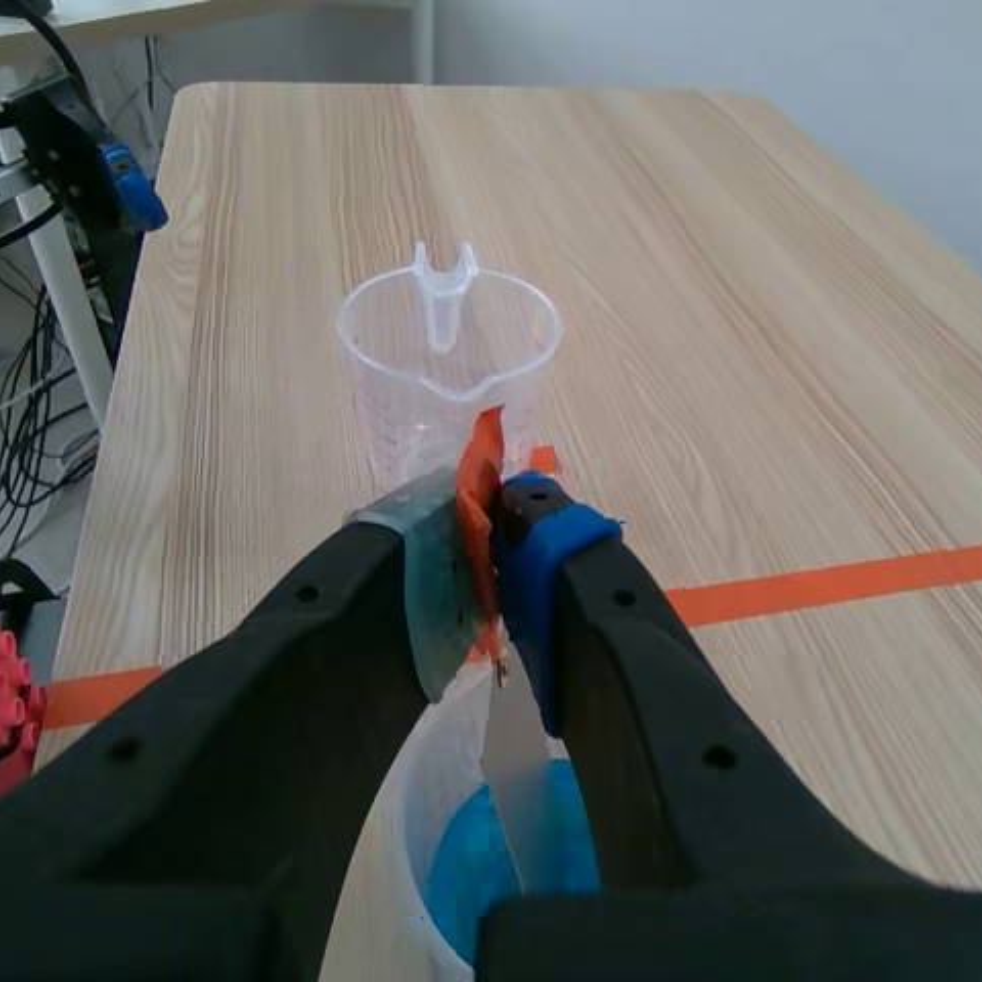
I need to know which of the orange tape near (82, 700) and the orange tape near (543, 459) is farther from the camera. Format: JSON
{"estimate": "orange tape near (543, 459)"}
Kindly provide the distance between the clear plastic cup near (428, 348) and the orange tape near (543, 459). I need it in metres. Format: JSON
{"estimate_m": 0.079}
